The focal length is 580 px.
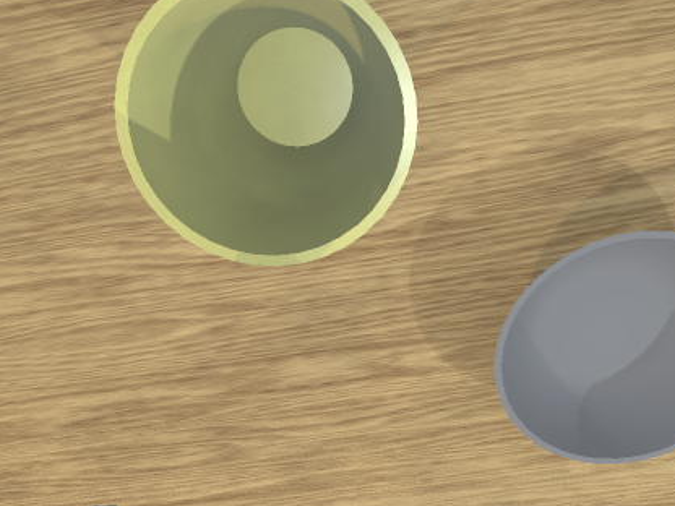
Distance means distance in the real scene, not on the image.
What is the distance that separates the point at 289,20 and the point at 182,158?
0.067 m

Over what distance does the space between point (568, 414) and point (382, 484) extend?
100 millimetres

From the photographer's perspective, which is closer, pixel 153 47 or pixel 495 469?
pixel 153 47

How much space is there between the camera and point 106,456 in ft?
0.964

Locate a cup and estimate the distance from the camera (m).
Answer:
[265,112], 0.227 m

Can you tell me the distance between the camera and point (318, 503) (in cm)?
30.4

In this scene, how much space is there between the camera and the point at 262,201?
18.0 cm

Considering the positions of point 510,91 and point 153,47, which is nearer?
point 153,47

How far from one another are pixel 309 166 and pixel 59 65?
4.24 inches

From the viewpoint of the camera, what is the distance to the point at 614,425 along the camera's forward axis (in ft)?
0.874

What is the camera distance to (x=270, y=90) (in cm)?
22.4

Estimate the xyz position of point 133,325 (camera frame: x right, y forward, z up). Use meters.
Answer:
(-0.093, 0.266, -0.033)

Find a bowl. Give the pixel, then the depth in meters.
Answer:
(628, 347), 0.264 meters

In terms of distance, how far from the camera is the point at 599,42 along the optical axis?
221 mm

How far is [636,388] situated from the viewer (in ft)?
0.883

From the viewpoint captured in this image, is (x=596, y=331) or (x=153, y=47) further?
(x=596, y=331)

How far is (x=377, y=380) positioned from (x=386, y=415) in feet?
0.069

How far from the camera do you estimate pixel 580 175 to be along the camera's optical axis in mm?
239

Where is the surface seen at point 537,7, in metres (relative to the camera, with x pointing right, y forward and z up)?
(0.075, 0.216, 0.092)
